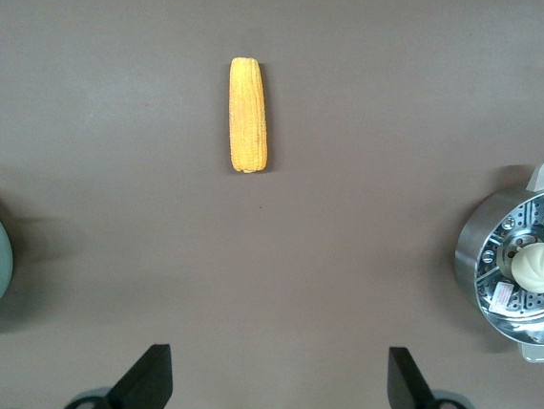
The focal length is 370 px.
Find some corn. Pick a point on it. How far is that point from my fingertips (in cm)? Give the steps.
Where the fingertips would meet: at (283, 355), depth ≈ 16.4 cm
Corn: at (246, 104), depth ≈ 50.0 cm
Ahead = object depth − fingertip depth = 50.0 − 16.4 = 33.6 cm
Right of the fingertips ≈ -7.2 cm
Down from the fingertips ≈ -21.8 cm
Total distance = √(ahead² + right² + down²) = √(33.6² + (-7.2)² + (-21.8)²) = 40.7 cm
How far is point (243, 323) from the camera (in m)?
0.63
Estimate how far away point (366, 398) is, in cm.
66.6
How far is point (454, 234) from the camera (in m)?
0.59
